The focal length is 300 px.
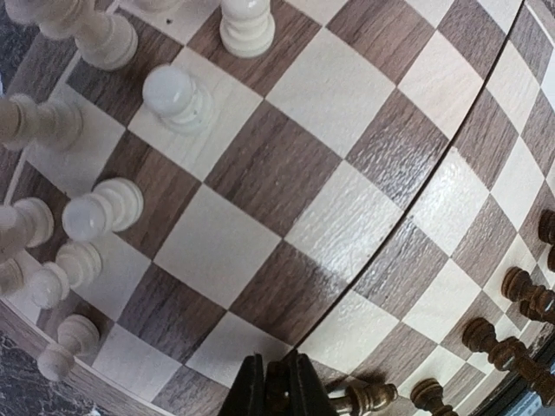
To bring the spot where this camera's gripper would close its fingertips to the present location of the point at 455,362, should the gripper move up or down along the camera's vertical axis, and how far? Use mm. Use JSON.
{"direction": "down", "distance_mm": 20}

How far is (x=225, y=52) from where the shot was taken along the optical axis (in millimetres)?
79

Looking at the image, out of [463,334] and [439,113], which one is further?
[463,334]

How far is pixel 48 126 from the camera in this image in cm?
6.4

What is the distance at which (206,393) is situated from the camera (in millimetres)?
102

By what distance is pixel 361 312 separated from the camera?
0.099 m

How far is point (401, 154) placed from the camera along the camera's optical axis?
3.50 inches

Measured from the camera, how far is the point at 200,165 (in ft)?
0.280

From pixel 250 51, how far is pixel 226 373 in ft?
0.359

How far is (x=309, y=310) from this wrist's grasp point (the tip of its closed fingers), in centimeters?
2.3

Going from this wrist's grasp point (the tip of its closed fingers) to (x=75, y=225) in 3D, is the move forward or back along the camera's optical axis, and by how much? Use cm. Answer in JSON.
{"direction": "back", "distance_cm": 3.3}

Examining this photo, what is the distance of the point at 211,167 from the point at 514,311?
0.520ft

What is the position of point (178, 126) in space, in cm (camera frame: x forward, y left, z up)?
(7.5, 2.5, 2.2)

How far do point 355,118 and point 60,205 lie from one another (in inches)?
3.97

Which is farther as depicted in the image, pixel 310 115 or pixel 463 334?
pixel 463 334

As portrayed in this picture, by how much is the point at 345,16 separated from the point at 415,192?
62mm

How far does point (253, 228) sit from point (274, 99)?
39 millimetres

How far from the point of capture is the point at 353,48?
81 millimetres

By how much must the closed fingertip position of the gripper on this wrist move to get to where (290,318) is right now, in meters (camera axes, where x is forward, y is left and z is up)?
(0.005, -0.005, 0.017)

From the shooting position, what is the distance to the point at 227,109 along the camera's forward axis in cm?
8.3

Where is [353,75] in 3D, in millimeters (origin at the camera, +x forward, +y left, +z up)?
(83, -26, 41)

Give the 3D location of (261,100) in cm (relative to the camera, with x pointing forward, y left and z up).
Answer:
(8.3, 0.3, 3.2)

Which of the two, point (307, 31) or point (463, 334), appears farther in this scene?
point (463, 334)

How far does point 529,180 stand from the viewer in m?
0.096

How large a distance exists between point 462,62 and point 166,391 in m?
0.170
